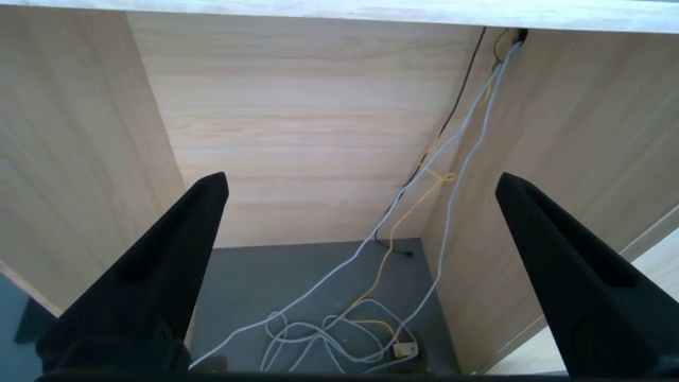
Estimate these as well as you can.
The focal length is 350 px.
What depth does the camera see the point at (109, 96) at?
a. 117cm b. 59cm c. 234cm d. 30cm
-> b.
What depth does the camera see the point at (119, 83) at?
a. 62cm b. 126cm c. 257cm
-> a.
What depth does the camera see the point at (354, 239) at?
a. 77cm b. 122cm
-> b.
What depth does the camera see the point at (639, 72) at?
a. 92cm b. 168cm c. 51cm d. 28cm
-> c.
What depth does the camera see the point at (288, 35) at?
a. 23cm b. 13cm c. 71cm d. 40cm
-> c.
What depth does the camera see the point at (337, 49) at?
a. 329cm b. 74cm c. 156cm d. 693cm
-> b.
